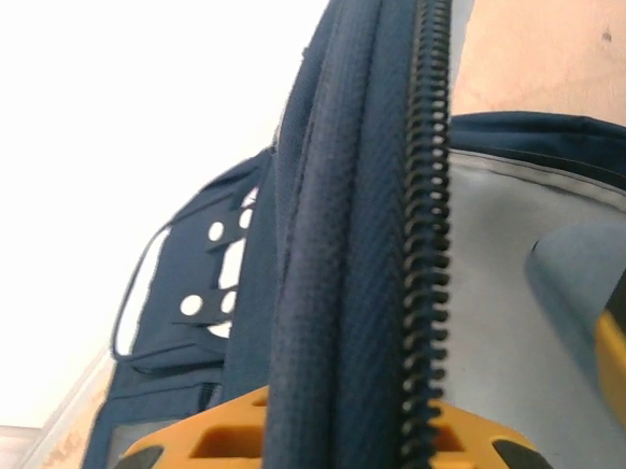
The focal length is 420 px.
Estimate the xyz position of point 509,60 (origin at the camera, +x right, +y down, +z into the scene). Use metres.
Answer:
(0.168, -0.149, 0.355)

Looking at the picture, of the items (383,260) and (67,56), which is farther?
(67,56)

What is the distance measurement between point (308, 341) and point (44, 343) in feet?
1.711

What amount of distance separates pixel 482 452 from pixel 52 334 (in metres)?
0.526

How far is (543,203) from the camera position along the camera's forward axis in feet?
0.729

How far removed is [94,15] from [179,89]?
0.335 ft

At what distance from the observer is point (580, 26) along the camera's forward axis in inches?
13.19

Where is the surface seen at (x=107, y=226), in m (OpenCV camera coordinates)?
(-0.227, -0.009, 0.464)

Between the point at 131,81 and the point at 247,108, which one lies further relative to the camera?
the point at 247,108

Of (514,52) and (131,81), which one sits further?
(131,81)

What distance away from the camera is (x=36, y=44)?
36.1 cm

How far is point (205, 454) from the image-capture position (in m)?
0.065

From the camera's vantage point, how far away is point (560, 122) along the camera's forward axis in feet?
0.788

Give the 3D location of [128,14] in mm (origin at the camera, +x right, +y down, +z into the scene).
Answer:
(-174, -208, 398)

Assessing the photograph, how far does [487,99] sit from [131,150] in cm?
35.5

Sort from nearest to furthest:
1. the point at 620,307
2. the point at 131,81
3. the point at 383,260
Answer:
the point at 383,260
the point at 620,307
the point at 131,81

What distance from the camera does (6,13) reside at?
1.121 feet

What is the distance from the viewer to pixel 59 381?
0.501 metres

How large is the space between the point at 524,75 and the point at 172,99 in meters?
0.346

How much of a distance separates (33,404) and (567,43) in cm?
66.1

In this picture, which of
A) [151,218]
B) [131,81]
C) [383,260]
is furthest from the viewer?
[151,218]

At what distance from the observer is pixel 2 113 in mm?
365

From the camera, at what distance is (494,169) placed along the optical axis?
0.795 ft
